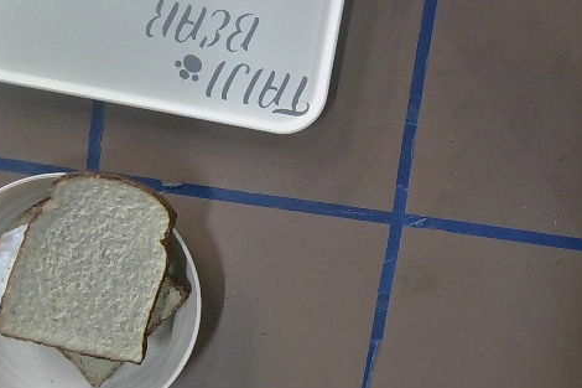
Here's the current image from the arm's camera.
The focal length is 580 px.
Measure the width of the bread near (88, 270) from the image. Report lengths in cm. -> about 10.2 cm
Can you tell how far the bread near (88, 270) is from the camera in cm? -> about 42.2 cm
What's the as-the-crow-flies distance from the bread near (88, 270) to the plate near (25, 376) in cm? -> about 12.0 cm
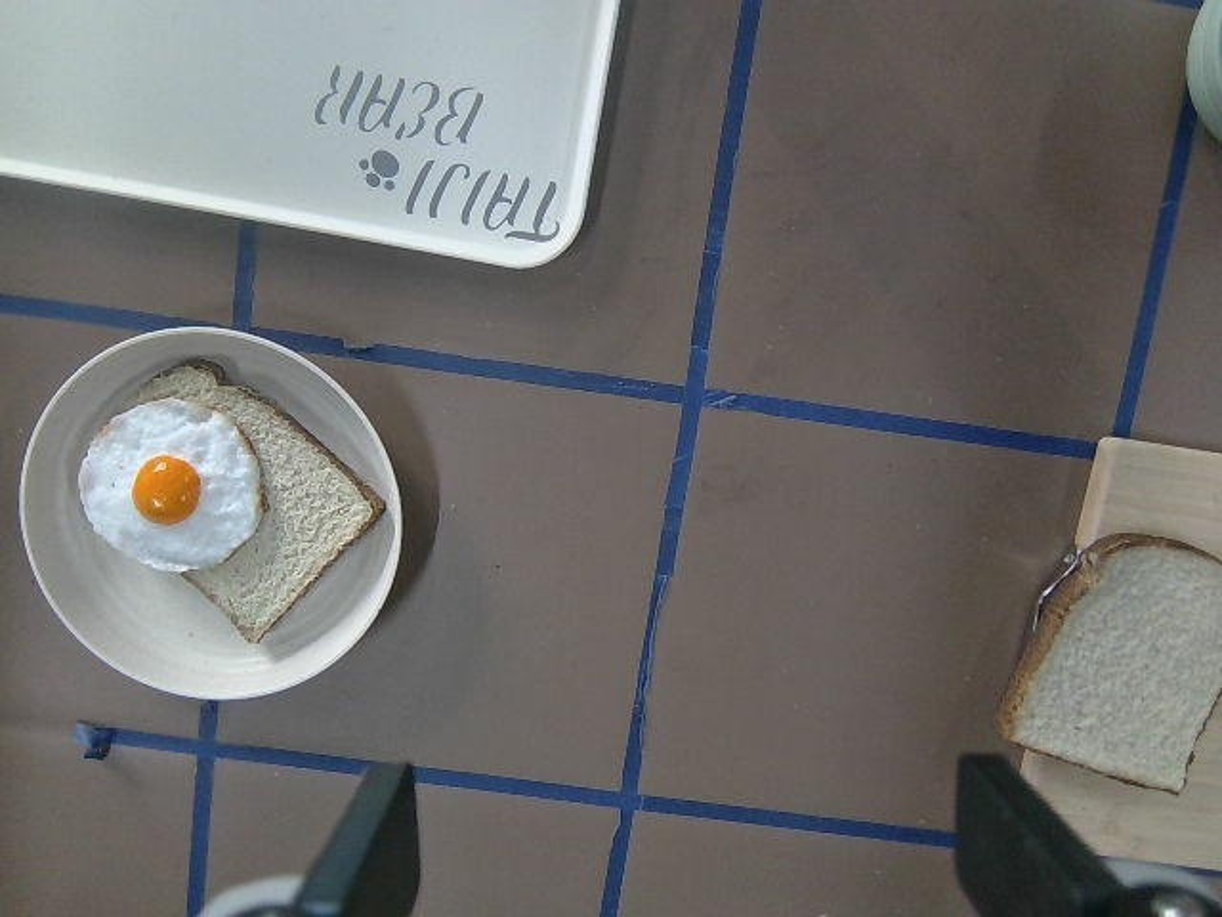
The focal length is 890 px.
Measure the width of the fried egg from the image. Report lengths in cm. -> about 9.4 cm
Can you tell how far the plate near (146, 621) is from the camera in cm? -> about 48.9 cm
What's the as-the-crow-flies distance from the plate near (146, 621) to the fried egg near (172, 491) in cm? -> about 8.9 cm
